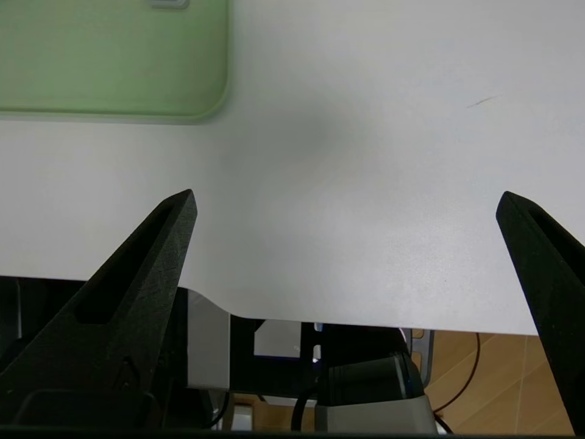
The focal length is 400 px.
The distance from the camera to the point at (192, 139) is 0.335 meters.
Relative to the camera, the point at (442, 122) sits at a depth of 0.309 meters.
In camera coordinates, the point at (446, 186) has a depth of 0.314 meters.
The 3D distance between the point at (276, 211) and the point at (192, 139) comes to 0.093 meters.
